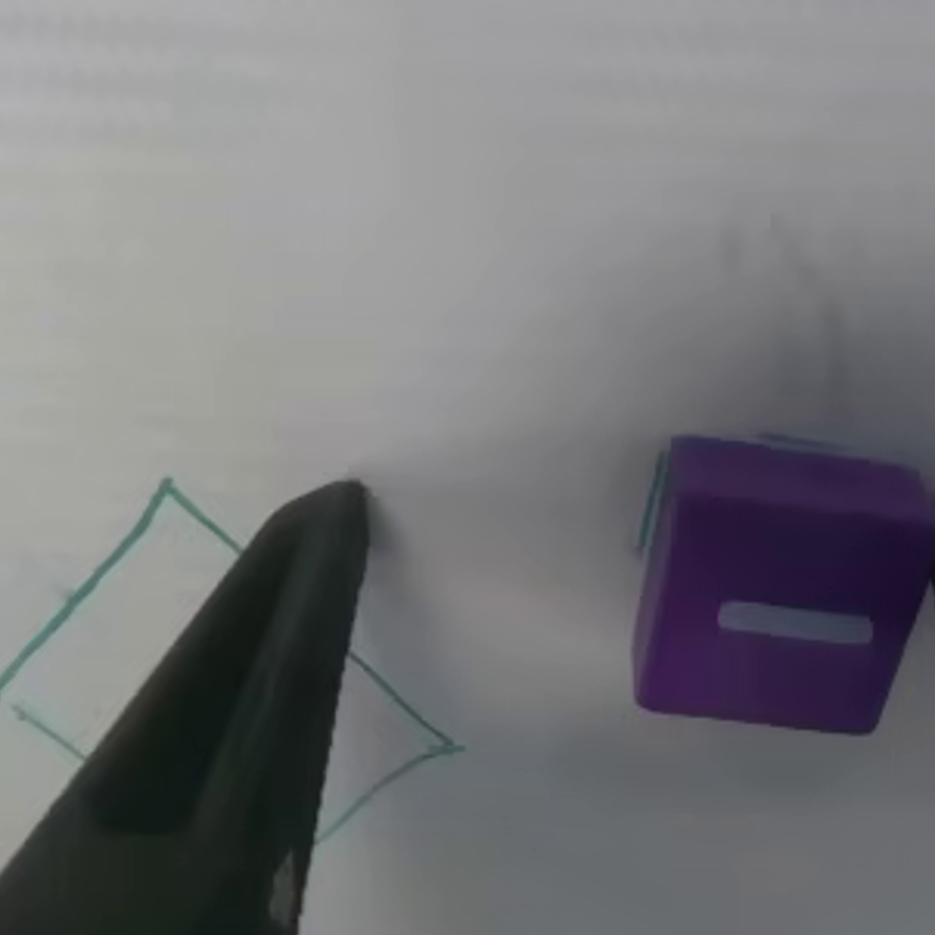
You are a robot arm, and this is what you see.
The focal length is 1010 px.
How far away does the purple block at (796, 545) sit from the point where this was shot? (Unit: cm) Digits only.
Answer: 10.8
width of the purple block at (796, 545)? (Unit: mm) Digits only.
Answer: 30
